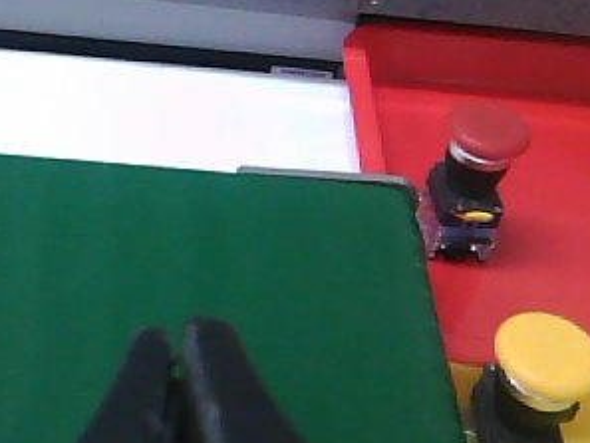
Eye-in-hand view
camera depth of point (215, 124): 21.9 in
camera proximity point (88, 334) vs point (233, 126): point (88, 334)
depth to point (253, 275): 15.1 in
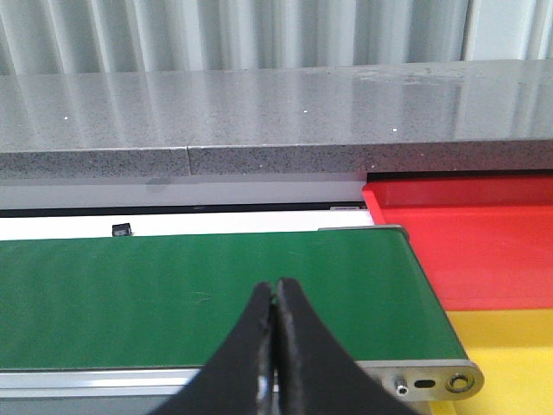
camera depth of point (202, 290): 12.2 in
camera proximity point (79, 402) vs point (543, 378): point (79, 402)
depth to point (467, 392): 9.6 in
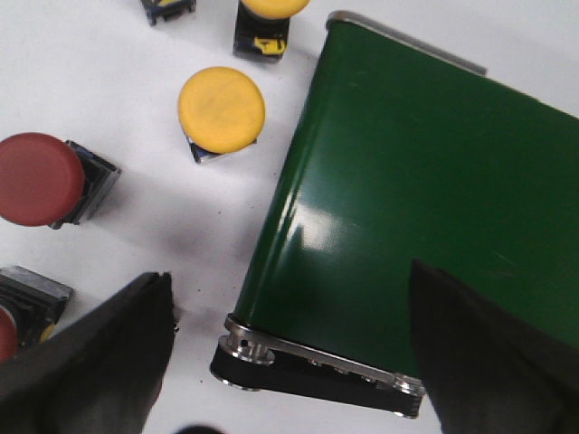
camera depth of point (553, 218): 9.0 in
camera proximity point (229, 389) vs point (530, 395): point (530, 395)
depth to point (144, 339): 3.8 in
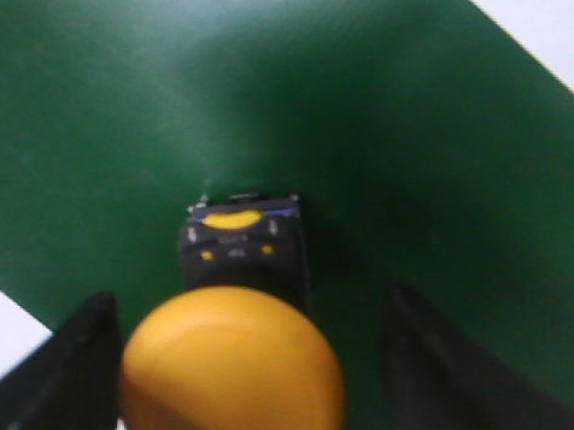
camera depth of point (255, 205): 5.6 in
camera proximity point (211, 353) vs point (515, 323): point (211, 353)
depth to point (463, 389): 3.2 in
